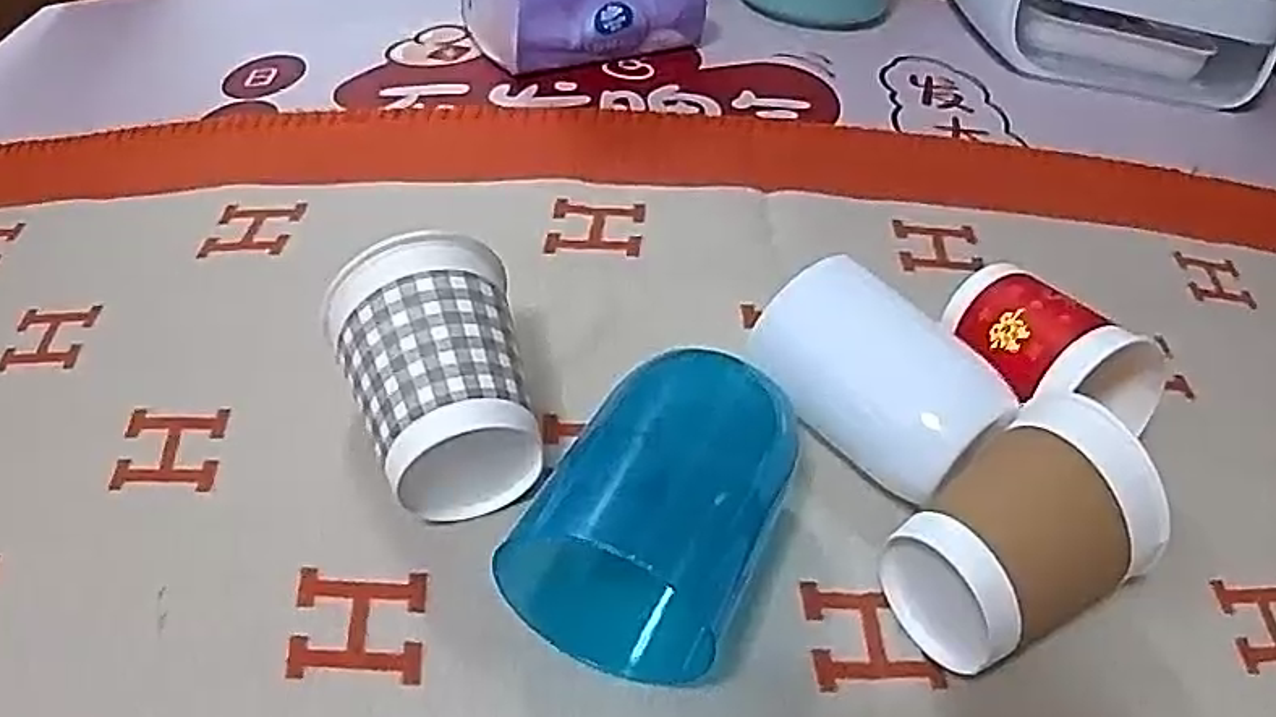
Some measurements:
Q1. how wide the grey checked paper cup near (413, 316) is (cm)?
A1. approximately 5.8 centimeters

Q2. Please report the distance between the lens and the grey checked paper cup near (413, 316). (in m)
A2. approximately 0.329 meters

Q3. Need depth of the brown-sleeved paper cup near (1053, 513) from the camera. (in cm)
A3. approximately 29.3 centimeters

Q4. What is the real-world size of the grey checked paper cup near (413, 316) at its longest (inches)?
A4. approximately 4.1 inches

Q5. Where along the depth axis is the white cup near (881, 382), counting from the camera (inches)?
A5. approximately 13.6 inches

